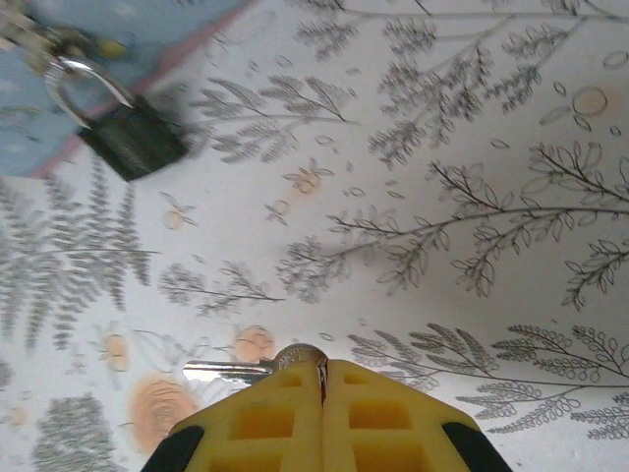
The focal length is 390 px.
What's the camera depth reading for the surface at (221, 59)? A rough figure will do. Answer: 161 mm
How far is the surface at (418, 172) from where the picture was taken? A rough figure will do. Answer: 135 mm
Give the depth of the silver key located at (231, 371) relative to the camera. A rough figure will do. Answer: 159 mm
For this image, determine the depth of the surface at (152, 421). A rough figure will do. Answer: 172 mm
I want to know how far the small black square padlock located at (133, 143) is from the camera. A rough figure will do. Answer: 151 mm
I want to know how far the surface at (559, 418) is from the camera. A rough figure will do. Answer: 120 mm
